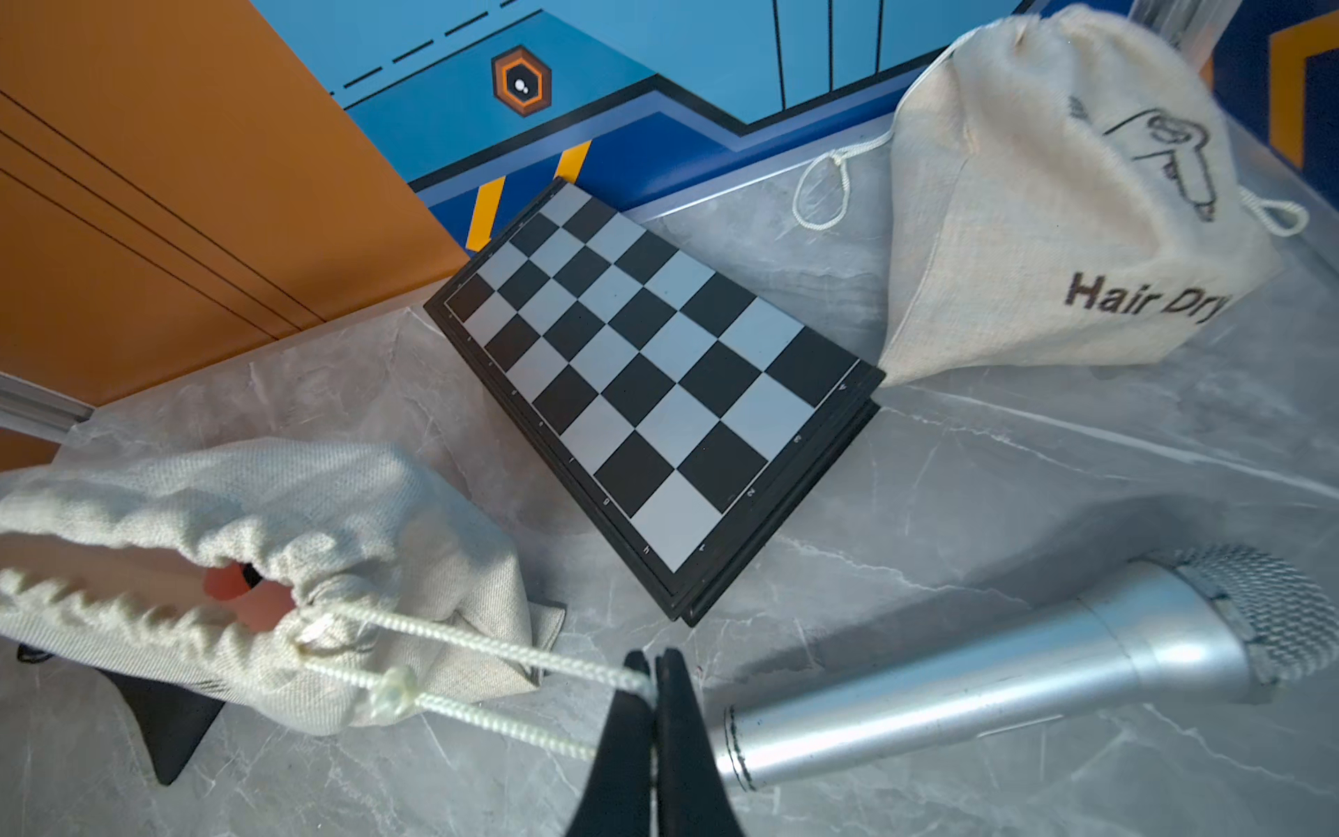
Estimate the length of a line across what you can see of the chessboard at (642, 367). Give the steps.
Actual size ≈ 15.7 cm
Edge pixels: (554, 471), (722, 275)
Size in pixels = √((722 − 554)² + (471 − 275)²) = 258 px
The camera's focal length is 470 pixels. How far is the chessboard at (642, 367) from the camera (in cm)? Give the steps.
Depth = focal length × actual size / size in pixels = 470 × 15.7 / 258 = 28.6 cm
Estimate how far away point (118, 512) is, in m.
0.153
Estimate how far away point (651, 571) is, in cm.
23.6
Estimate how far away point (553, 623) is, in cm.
27.7
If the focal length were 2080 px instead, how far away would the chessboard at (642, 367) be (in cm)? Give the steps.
Depth = focal length × actual size / size in pixels = 2080 × 15.7 / 258 = 126.6 cm
